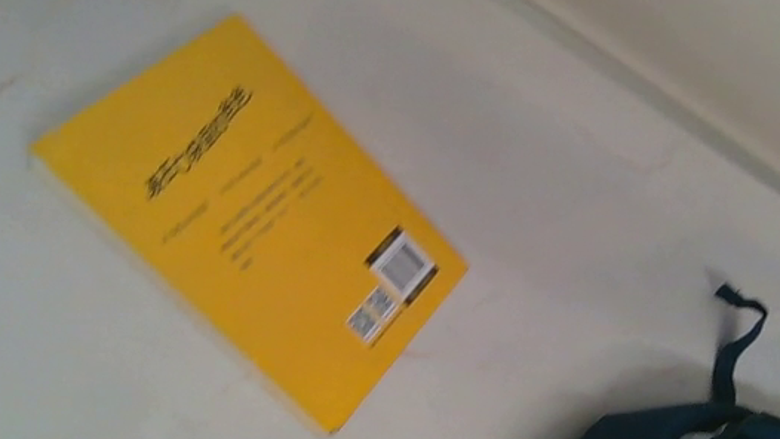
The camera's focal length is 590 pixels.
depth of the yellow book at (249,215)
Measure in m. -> 0.318 meters
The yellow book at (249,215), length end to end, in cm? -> 20.8 centimeters
